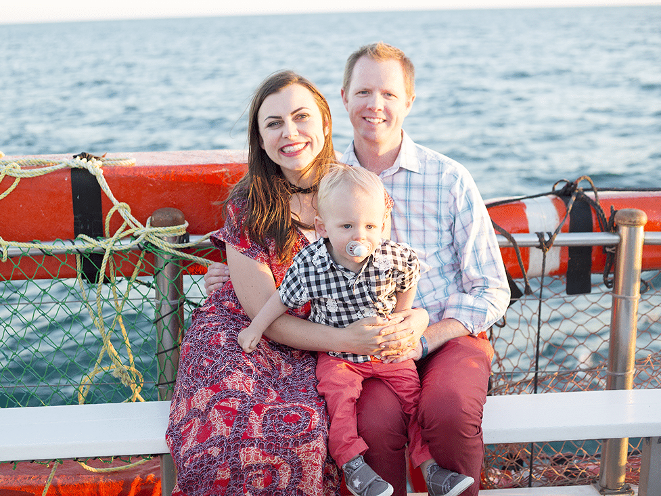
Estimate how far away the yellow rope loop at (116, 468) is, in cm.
240.0
